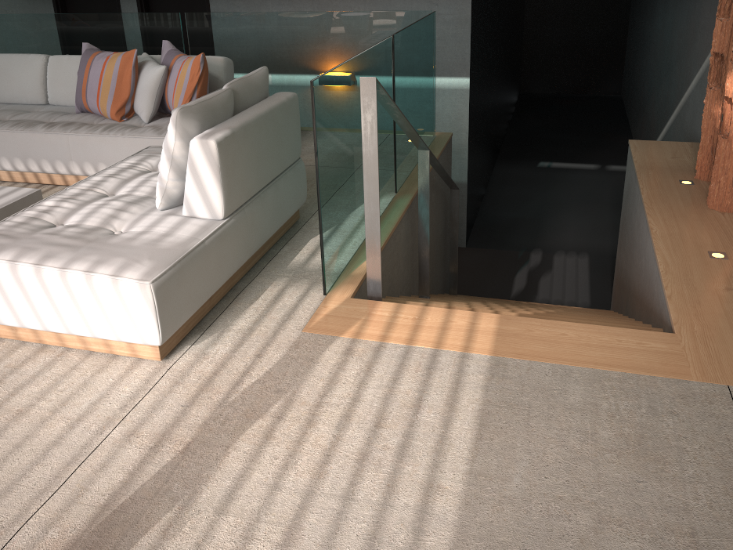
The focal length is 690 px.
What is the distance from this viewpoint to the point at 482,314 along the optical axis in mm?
2976

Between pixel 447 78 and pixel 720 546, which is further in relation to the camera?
pixel 447 78

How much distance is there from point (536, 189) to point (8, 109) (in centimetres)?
600

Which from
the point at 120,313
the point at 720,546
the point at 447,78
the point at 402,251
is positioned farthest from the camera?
the point at 447,78

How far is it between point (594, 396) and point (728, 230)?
5.85 feet

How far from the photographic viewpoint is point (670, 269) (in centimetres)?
329

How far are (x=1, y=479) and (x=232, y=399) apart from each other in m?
0.75

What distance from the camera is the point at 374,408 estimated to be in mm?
2432

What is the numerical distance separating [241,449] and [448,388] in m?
0.75

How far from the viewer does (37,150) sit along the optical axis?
14.9ft

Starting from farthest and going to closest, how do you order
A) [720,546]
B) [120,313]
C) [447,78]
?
[447,78]
[120,313]
[720,546]

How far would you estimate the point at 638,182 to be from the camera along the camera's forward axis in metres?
4.41

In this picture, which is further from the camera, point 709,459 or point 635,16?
point 635,16

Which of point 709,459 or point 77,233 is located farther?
point 77,233

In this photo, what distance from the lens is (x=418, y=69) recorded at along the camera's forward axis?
183 inches

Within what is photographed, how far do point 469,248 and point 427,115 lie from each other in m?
2.31

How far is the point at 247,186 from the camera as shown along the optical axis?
3176 millimetres

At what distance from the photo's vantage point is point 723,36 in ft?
13.0

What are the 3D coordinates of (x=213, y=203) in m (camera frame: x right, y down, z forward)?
(-0.67, -0.31, 2.99)

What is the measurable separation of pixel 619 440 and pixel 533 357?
0.50 m

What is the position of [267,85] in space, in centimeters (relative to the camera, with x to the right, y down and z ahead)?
(-53, -101, 360)

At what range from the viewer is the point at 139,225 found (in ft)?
9.79

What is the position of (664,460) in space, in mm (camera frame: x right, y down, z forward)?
(904, 559, 2167)
